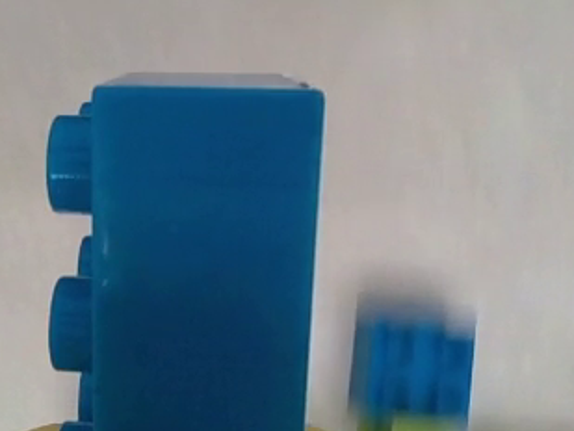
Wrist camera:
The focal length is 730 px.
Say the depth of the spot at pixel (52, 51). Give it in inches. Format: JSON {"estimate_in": 9.2}
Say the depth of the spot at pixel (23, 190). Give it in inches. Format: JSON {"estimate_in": 9.0}
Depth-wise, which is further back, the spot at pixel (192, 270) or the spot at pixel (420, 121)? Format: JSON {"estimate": "spot at pixel (420, 121)"}
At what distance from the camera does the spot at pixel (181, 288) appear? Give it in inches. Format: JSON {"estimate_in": 2.4}
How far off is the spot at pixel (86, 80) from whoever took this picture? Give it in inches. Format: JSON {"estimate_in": 9.3}
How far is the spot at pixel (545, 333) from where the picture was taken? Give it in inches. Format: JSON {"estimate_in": 10.2}
